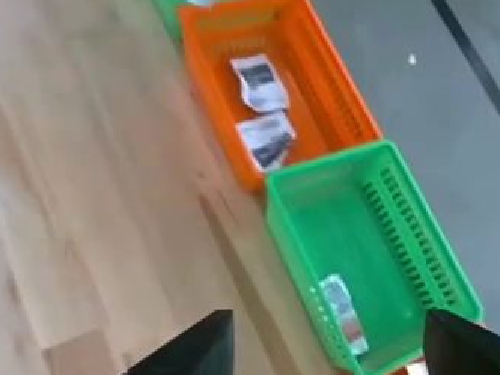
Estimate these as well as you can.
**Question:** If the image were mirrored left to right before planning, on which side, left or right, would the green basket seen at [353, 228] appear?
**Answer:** Left.

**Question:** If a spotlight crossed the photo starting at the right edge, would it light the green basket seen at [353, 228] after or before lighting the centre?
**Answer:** Before.

